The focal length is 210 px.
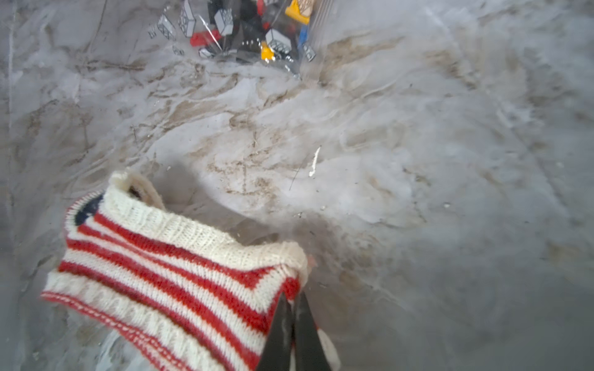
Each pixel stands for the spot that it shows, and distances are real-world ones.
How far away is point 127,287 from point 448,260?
178 mm

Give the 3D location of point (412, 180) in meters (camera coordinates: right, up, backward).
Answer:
(0.066, 0.002, -0.115)

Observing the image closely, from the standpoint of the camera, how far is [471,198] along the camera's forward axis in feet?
0.350

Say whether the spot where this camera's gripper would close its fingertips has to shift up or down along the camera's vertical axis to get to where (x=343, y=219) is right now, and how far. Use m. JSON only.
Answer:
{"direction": "up", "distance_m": 0.031}

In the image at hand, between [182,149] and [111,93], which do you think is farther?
[111,93]

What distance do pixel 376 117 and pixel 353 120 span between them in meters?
0.013

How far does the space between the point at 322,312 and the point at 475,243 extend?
0.274ft

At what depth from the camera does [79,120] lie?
0.195 meters

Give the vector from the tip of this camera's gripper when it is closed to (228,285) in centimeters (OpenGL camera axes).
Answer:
(-3.2, 0.0, -1.5)

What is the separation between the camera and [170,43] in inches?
7.37

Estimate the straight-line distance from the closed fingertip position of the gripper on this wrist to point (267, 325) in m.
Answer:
0.017

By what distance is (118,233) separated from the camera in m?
0.127

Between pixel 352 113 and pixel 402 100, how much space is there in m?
0.030

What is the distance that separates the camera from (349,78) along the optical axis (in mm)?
137

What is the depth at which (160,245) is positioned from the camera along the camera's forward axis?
0.397 feet

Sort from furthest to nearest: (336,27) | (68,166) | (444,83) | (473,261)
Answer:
(68,166)
(336,27)
(444,83)
(473,261)

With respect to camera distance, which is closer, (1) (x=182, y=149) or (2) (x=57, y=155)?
(1) (x=182, y=149)

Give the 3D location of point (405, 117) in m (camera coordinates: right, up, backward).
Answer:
(0.067, 0.036, -0.123)

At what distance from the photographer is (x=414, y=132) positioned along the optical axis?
0.394ft

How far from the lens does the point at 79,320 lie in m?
0.148

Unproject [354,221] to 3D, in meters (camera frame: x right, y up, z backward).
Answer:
(0.035, -0.020, -0.118)

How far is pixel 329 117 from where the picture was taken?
0.134 m

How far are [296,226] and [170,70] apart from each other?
167 millimetres

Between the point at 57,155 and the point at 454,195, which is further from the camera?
the point at 57,155

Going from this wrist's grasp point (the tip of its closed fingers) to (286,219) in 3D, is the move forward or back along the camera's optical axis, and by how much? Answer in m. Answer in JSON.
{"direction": "forward", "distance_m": 0.033}

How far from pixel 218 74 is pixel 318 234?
139 millimetres

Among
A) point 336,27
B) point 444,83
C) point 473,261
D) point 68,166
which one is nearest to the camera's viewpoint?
point 473,261
